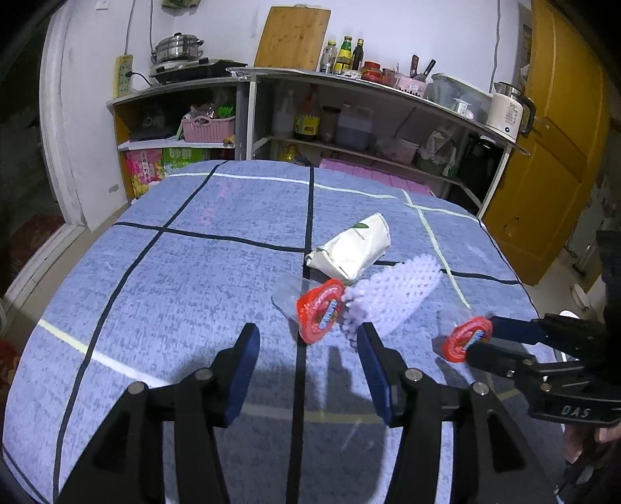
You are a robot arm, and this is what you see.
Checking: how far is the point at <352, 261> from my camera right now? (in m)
0.191m

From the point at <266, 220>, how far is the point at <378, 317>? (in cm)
17.4cm

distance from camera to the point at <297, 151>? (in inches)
43.8in

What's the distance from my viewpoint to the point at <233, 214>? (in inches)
10.5in

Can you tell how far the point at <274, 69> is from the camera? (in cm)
58.5cm

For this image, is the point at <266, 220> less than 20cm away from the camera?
No

